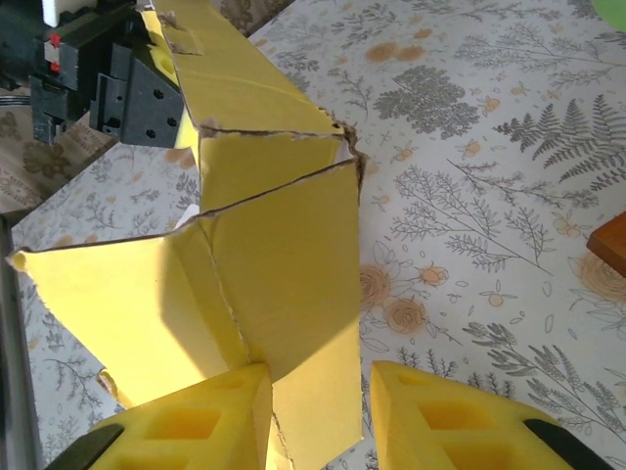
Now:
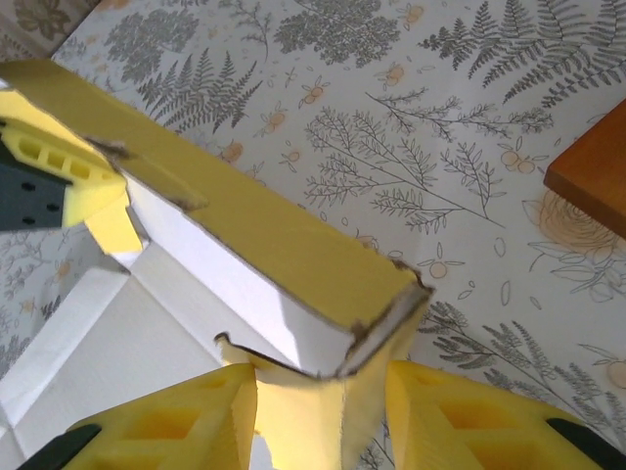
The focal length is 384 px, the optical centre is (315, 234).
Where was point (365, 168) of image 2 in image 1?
[442, 216]
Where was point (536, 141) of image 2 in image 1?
[583, 214]
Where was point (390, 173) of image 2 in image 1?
[463, 223]
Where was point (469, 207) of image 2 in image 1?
[525, 256]
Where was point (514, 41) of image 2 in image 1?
[572, 137]
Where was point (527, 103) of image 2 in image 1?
[578, 185]
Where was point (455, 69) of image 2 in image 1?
[522, 151]
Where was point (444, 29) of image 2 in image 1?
[515, 120]
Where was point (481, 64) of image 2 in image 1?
[543, 150]
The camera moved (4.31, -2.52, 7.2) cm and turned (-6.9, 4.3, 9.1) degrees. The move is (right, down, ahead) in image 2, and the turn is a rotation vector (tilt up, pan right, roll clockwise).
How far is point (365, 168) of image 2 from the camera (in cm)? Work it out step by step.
In image 1: (442, 216)
Lens distortion: small
Without the rotation = (442, 216) rotated by (6.9, -4.3, -9.1) degrees = (405, 153)
Parallax in x = 405 - 365 = 40 px
Pixels from centre = 405 - 315 = 90 px
Depth = (focal length · move right - pixels from centre · move ahead) / parallax = (384 · 4.31 - 90 · 7.2) / 40 = (1655.04 - 648) / 40 = 1007.04 / 40 = 25.2 cm
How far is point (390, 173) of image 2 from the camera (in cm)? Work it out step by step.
In image 1: (463, 223)
Lens distortion: small
Without the rotation = (463, 223) rotated by (6.9, -4.3, -9.1) degrees = (426, 156)
Parallax in x = 426 - 390 = 36 px
Pixels from centre = 426 - 315 = 111 px
Depth = (focal length · move right - pixels from centre · move ahead) / parallax = (384 · 4.31 - 111 · 7.2) / 36 = (1655.04 - 799.2) / 36 = 855.84 / 36 = 23.8 cm
